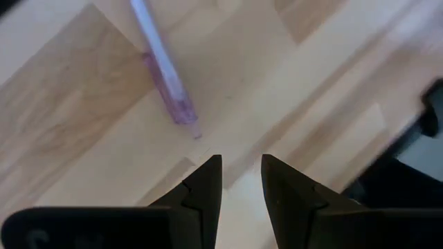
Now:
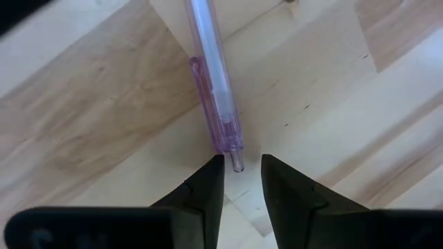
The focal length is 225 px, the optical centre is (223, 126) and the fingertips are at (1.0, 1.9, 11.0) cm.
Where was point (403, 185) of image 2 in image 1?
[333, 135]
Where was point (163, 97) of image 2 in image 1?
[123, 84]
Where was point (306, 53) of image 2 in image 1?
[234, 36]
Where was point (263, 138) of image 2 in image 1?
[212, 108]
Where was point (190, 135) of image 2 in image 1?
[151, 112]
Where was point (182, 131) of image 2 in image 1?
[144, 110]
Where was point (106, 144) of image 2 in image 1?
[81, 128]
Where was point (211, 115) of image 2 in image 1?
[166, 97]
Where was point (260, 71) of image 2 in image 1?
[198, 54]
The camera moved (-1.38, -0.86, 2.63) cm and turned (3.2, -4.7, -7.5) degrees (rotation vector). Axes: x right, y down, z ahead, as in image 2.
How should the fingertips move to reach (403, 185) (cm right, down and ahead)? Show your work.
In image 1: (333, 135)
Lens distortion: small
Without the rotation = (333, 135) rotated by (-3.2, 4.7, 7.5) degrees = (354, 165)
Shift in x = 354 − 403 = -49 px
Pixels from centre = 354 − 223 = 131 px
Depth = (focal length × move right − pixels from centre × move ahead) / shift = (225 × (-1.38) − 131 × 2.63) / (-49) = (-310.5 − 344.53) / (-49) = -655.03 / (-49) = 13.4 cm
Right of the camera ≈ 10.9 cm
Down from the camera ≈ 3.6 cm
Offset = (right, down, depth) − fingertips = (10.9, 3.6, 13.4) − (1.0, 1.9, 11.0) = (9.9, 1.7, 2.4) cm
Would closing now pinch that exact spot? no
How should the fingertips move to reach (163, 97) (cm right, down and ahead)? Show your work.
In image 1: (123, 84)
Lens distortion: small
Without the rotation = (123, 84) rotated by (-3.2, 4.7, 7.5) degrees = (150, 87)
Shift in x = 150 − 163 = -13 px
Pixels from centre = 150 − 223 = -73 px
Depth = (focal length × move right − pixels from centre × move ahead) / shift = (225 × (-1.38) − (-73) × 2.63) / (-13) = (-310.5 − (-191.99)) / (-13) = -118.51 / (-13) = 9.1 cm
Right of the camera = (x − centre x) × depth / focal length = (163 − 223) × 9.1 / 225 = -2.4 cm
Down from the camera = (y − centre y) × depth / focal length = (97 − 126) × 9.1 / 225 = -1.2 cm
Offset = (right, down, depth) − fingertips = (-2.4, -1.2, 9.1) − (1.0, 1.9, 11.0) = (-3.4, -3.1, -1.9) cm
Would closing now pinch that exact spot? no
